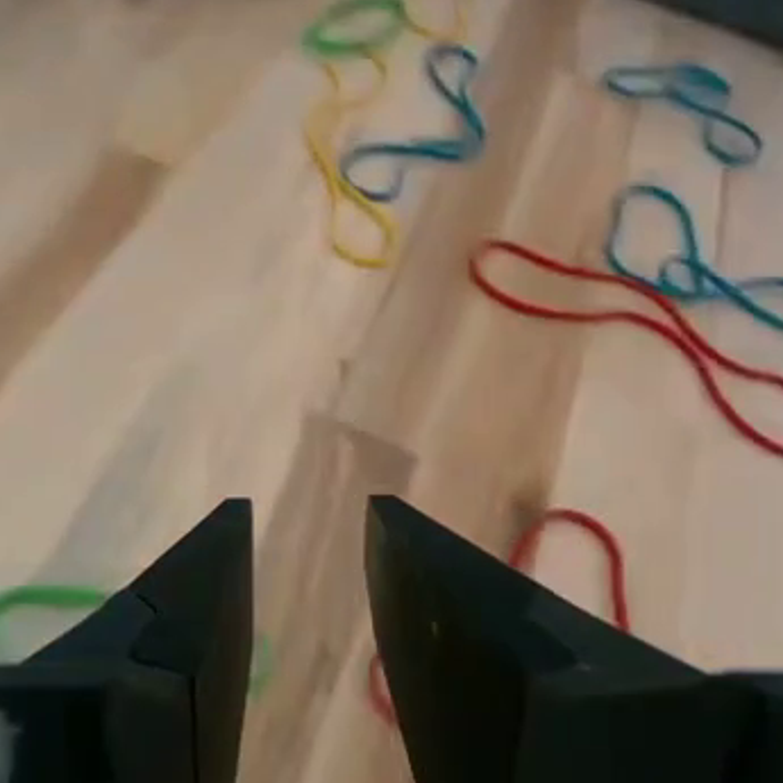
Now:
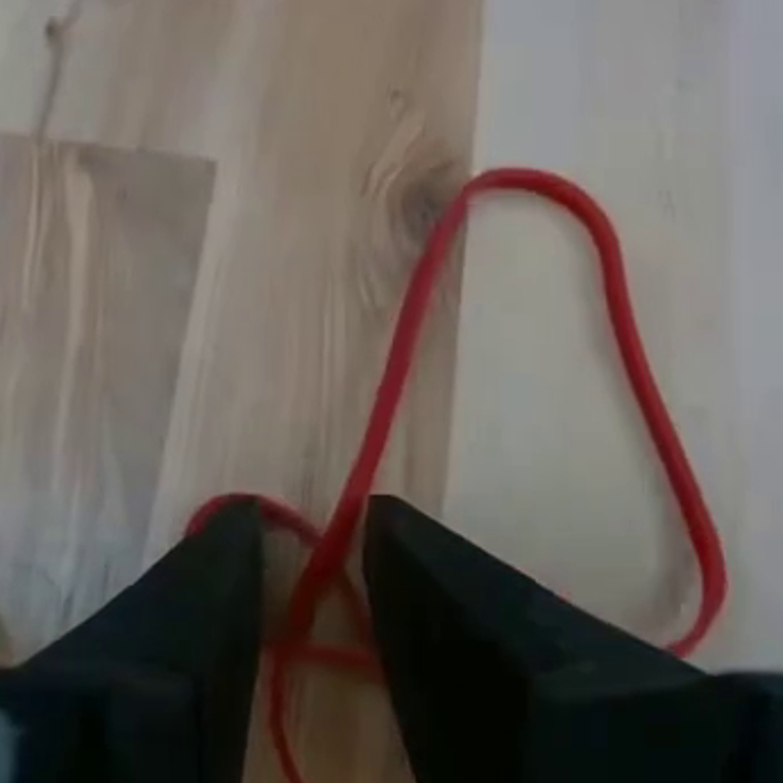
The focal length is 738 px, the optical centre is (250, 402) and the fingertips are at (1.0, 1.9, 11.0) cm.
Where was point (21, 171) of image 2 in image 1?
[317, 433]
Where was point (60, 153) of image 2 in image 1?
[338, 429]
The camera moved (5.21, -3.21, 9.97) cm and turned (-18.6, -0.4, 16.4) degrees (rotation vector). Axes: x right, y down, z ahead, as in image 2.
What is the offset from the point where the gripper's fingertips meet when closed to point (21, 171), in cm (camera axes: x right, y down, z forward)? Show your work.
In image 1: (317, 433)
Lens distortion: small
Without the rotation = (317, 433) rotated by (18.6, 0.4, -16.4) degrees = (296, 169)
Parallax in x = 296 - 21 = 275 px
Pixels from centre = 296 - 250 = 46 px
Depth = (focal length · move right - pixels from centre · move ahead) / parallax = (738 · 5.21 - 46 · 9.97) / 275 = (3844.98 - 458.62) / 275 = 3386.36 / 275 = 12.3 cm
Right of the camera = (x - centre x) · depth / focal length = (21 - 250) · 12.3 / 738 = -3.8 cm
Down from the camera = (y - centre y) · depth / focal length = (171 - 402) · 12.3 / 738 = -3.9 cm
From the fingertips = (right, down, depth) - fingertips = (-3.8, -3.9, 12.3) - (1.0, 1.9, 11.0) = (-4.8, -5.8, 1.3) cm
Between the fingers? no
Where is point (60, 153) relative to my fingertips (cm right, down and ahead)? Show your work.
In image 1: (338, 429)
Lens distortion: small
Without the rotation = (338, 429) rotated by (18.6, 0.4, -16.4) degrees = (316, 158)
Parallax in x = 316 - 60 = 256 px
Pixels from centre = 316 - 250 = 66 px
Depth = (focal length · move right - pixels from centre · move ahead) / parallax = (738 · 5.21 - 66 · 9.97) / 256 = (3844.98 - 658.02) / 256 = 3186.96 / 256 = 12.4 cm
Right of the camera = (x - centre x) · depth / focal length = (60 - 250) · 12.4 / 738 = -3.2 cm
Down from the camera = (y - centre y) · depth / focal length = (153 - 402) · 12.4 / 738 = -4.2 cm
From the fingertips = (right, down, depth) - fingertips = (-3.2, -4.2, 12.4) - (1.0, 1.9, 11.0) = (-4.2, -6.1, 1.4) cm
Between the fingers? no
